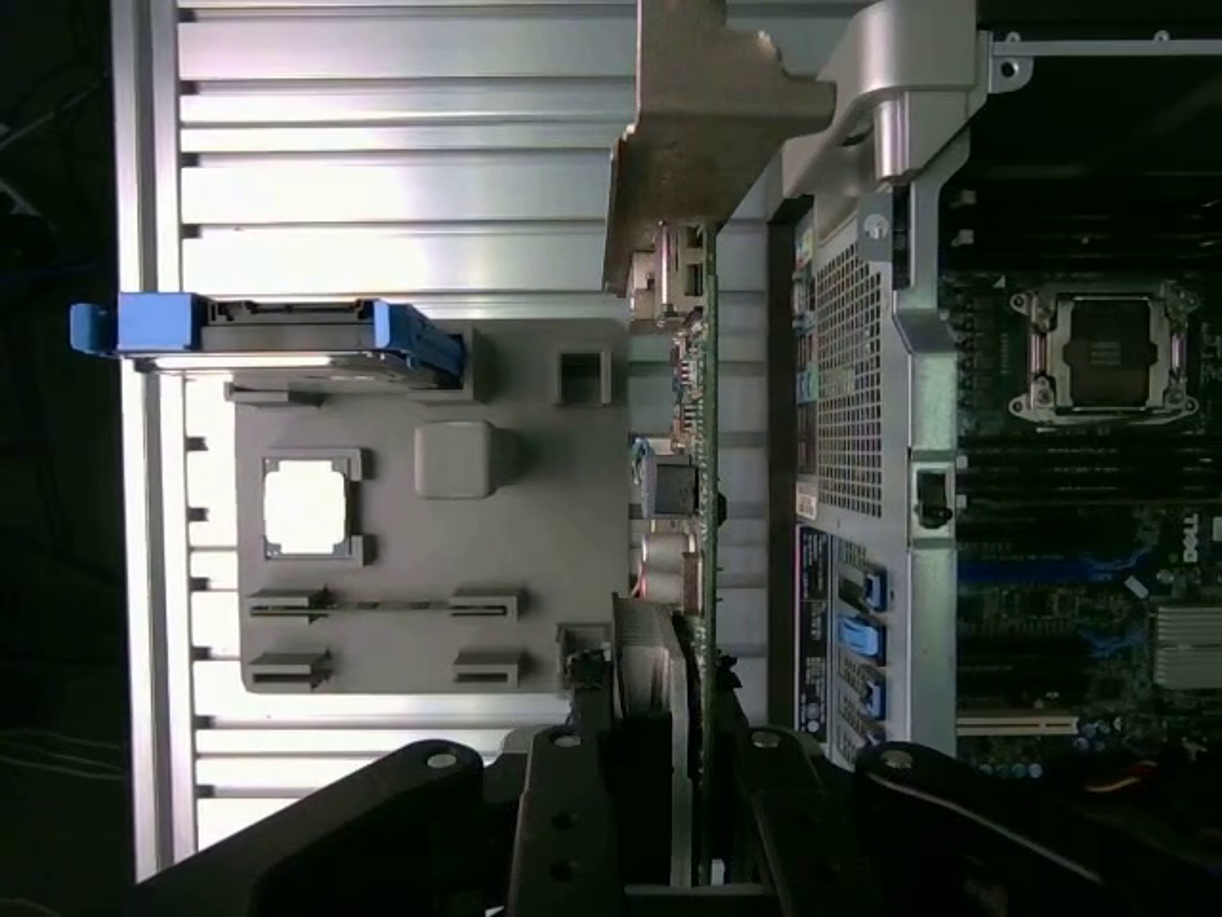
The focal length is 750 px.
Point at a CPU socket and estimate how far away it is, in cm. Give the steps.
Pixel: (1110, 348)
Edges: (1030, 354), (1186, 354)
Size in the image = 1186 - 1030 = 156 px
Real size: about 8.6 cm
Depth = focal length * real size / size in the image = 750 * 8.6 / 156 = 41.3 cm
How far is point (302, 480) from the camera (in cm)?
40.2
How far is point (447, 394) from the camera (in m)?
0.38
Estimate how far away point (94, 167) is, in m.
1.27
